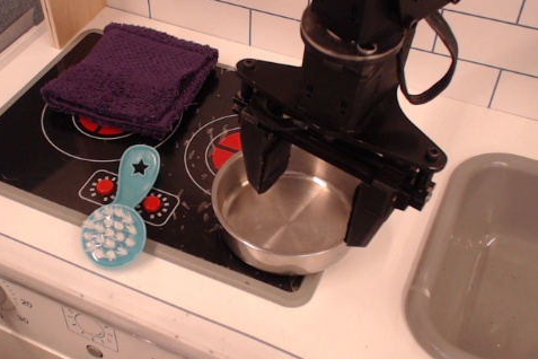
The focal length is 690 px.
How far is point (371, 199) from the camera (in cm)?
29.6
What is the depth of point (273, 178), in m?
0.354
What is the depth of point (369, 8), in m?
0.240
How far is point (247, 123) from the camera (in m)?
0.317
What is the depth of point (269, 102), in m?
0.315
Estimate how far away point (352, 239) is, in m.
0.323
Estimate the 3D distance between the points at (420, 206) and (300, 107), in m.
0.066
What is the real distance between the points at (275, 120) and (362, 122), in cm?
4.4
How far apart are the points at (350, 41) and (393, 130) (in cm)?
5.3
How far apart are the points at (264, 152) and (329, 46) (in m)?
0.083
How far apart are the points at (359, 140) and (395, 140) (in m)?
0.015
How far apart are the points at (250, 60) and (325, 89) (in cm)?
5.2
